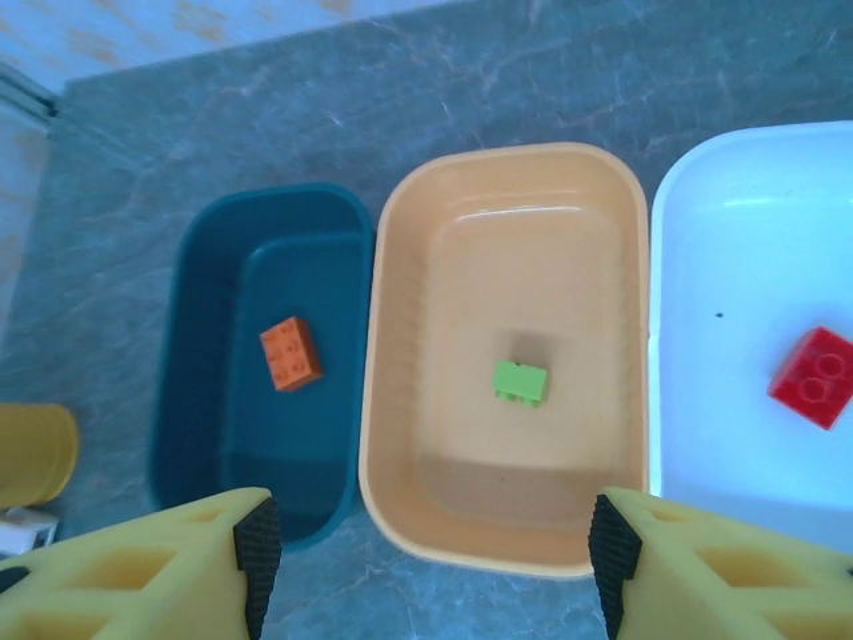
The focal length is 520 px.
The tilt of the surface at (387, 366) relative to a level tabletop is 86°.
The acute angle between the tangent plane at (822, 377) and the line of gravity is 86°.
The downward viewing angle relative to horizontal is 67°.
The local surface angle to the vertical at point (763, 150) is 14°.
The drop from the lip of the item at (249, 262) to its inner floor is 6.3 cm.
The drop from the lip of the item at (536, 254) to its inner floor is 6.3 cm.
